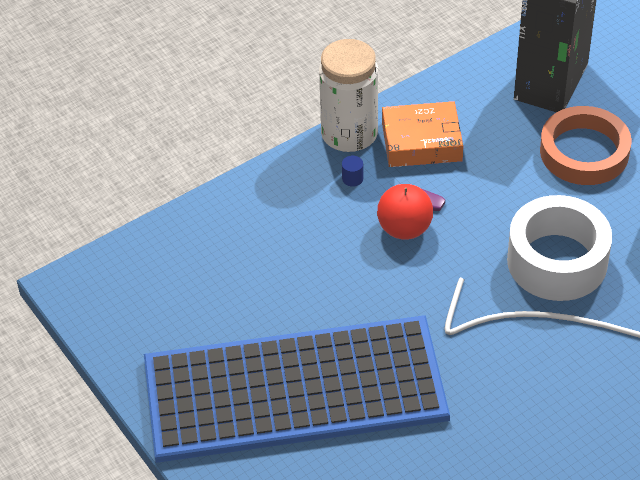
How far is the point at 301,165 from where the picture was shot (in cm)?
198.9

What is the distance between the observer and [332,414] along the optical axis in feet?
5.726

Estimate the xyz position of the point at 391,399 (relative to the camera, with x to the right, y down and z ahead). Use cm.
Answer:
(7.3, 16.3, 175.9)

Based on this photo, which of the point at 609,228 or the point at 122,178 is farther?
the point at 122,178

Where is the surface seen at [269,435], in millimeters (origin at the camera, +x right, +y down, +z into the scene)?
(-51, 197, 1734)

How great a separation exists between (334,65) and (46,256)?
114.5 centimetres

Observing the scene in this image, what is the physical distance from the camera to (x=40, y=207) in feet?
9.842

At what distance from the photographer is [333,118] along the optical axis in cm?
195.8

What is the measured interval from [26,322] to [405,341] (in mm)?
1181

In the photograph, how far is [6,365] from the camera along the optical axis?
9.130ft

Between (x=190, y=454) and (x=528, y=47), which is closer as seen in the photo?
(x=190, y=454)

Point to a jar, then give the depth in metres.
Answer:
(348, 95), 1.922 metres

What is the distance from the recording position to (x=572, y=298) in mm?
1852

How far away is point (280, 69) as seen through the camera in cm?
320.6

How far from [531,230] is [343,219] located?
211 millimetres

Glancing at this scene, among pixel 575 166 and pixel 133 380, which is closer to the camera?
pixel 133 380

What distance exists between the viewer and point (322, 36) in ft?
10.698

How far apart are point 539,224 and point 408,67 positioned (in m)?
1.347
